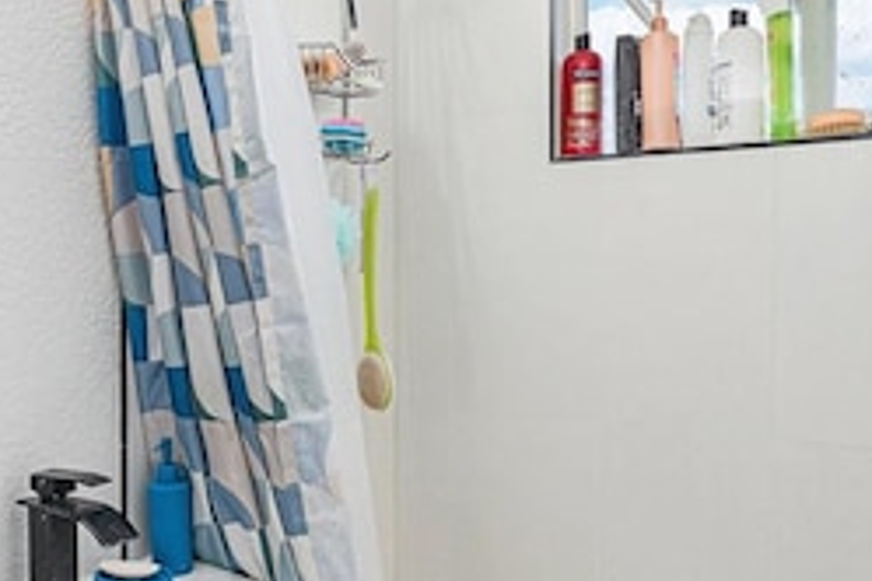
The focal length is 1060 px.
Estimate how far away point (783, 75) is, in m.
1.753
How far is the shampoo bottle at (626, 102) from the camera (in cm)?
188.6
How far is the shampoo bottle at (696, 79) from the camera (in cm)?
183.0
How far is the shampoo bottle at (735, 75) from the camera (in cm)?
176.9
